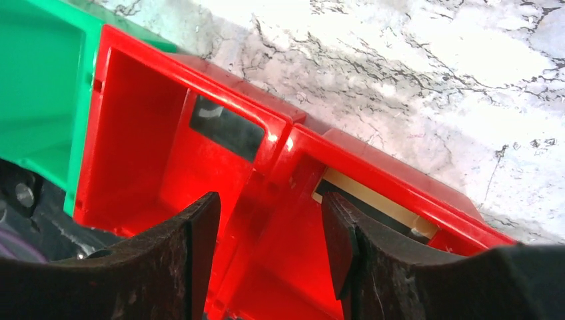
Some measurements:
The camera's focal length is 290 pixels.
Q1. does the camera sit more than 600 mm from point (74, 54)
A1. no

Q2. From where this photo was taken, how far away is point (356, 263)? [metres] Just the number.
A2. 0.086

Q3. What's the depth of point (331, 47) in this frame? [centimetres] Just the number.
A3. 19.4

